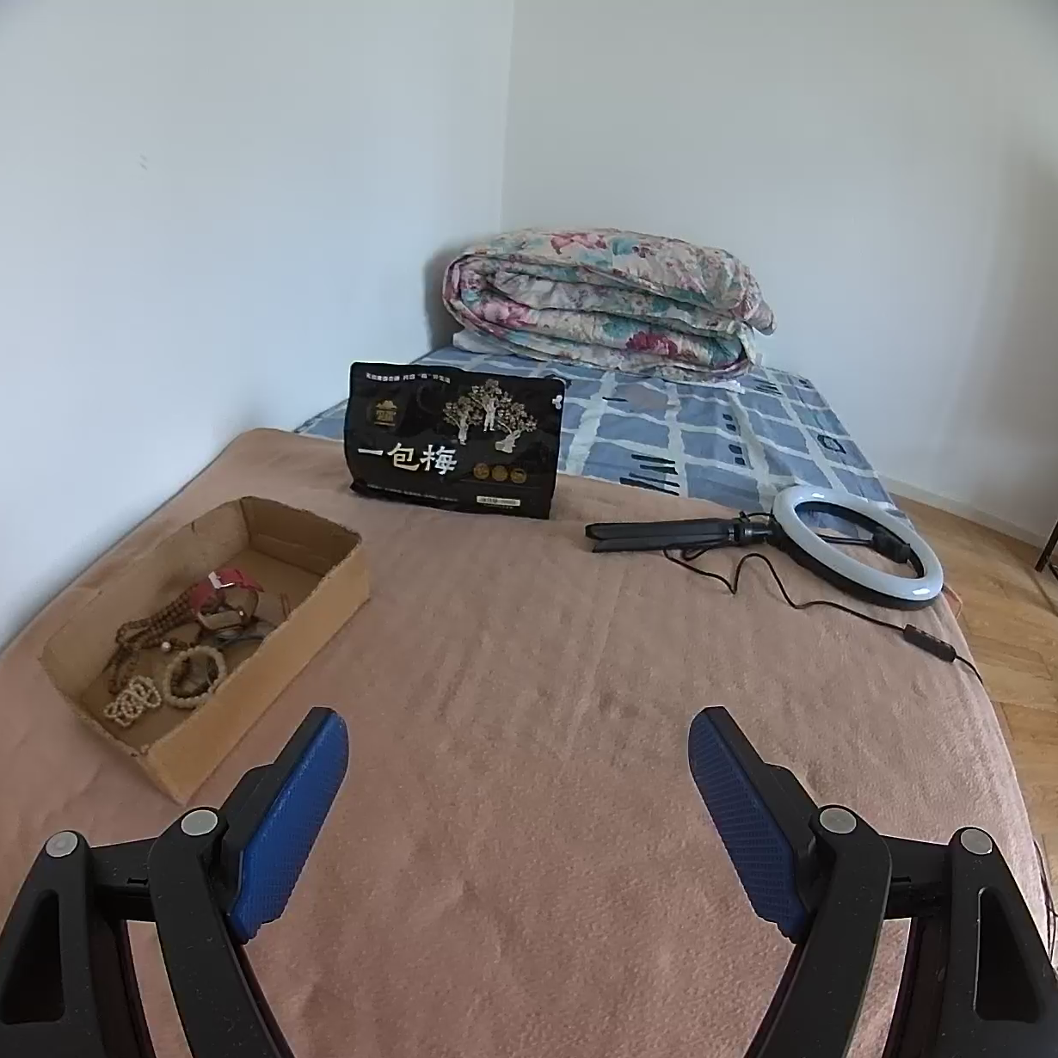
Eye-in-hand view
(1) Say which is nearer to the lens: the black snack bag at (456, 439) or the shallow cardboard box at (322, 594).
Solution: The shallow cardboard box
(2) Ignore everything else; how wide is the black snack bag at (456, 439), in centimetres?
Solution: 15.1 centimetres
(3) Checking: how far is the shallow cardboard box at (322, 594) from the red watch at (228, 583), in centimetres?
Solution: 8.0 centimetres
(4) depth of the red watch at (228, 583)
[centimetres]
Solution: 36.5 centimetres
